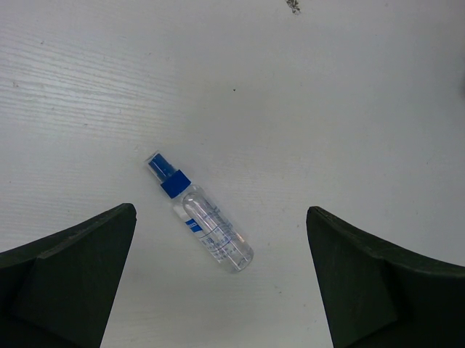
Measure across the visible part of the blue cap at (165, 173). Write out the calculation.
True size ≈ 3.9 cm
Edges: (151, 157), (181, 191)
Size in the image = √((181 - 151)² + (191 - 157)²) = 45 px
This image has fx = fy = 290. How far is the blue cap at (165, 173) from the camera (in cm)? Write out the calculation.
Depth = focal length × true size / size in the image = 290 × 3.9 / 45 = 25.1 cm
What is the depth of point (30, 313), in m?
0.07
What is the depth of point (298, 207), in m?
0.31
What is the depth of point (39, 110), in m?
0.23
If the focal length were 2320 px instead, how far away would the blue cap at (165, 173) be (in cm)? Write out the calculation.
Depth = focal length × true size / size in the image = 2320 × 3.9 / 45 = 201.1 cm
